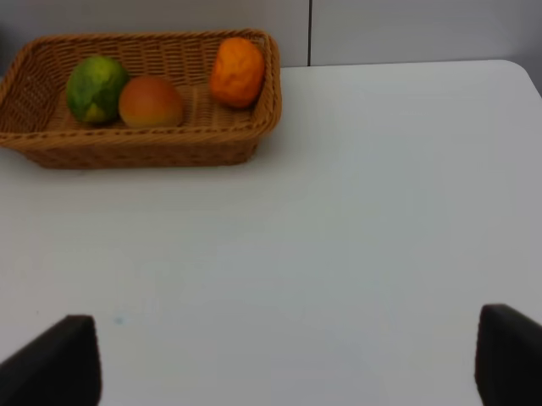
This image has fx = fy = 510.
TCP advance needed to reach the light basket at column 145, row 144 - 14.8 inches
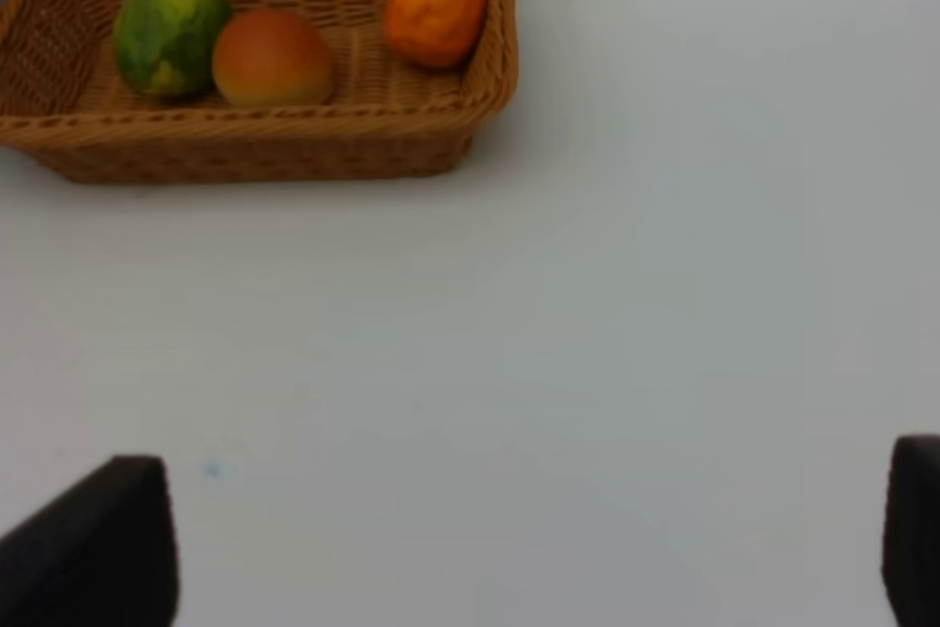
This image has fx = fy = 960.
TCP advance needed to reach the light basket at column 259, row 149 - 15.6 inches
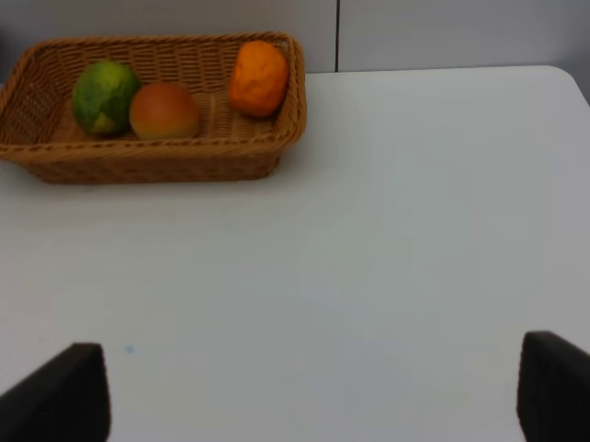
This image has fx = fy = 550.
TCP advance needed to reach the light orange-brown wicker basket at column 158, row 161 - 15.5 inches
